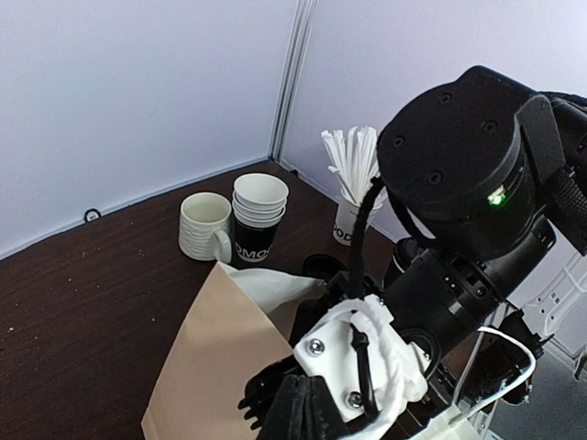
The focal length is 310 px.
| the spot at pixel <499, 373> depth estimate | 414 mm |
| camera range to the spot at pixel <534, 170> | 99 mm |
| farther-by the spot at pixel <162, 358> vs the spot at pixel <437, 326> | 229 mm |
